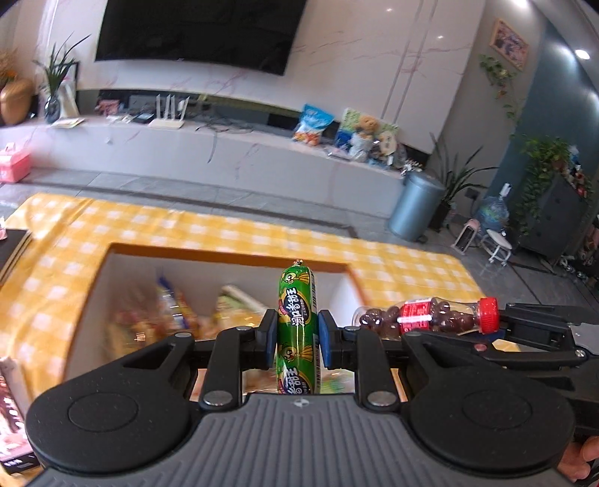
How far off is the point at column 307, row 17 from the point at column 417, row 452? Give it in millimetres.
Around 1770 millimetres.
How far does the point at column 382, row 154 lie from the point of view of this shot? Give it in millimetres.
1652 millimetres.
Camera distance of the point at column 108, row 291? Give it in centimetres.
The point at column 108, row 291 sits about 25.5 centimetres away.
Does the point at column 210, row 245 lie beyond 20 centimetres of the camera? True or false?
True
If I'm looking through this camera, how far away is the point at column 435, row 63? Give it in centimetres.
Estimated at 137.5 centimetres.
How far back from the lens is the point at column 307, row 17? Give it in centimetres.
Estimated at 117.6 centimetres.
